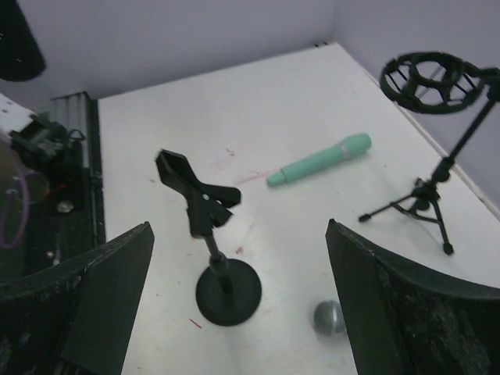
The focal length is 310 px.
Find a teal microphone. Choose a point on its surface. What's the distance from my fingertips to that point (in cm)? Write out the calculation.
Where the fingertips would meet: at (239, 229), depth ≈ 14.9 cm
Teal microphone: at (356, 144), depth ≈ 62.7 cm
Ahead = object depth - fingertip depth = 62.7 - 14.9 = 47.8 cm
Right of the fingertips ≈ 22.0 cm
Down from the fingertips ≈ -11.0 cm
Straight-line distance = √(ahead² + right² + down²) = √(47.8² + 22.0² + (-11.0)²) = 53.8 cm
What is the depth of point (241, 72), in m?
0.851
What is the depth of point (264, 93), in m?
0.795
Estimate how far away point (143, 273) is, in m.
0.135
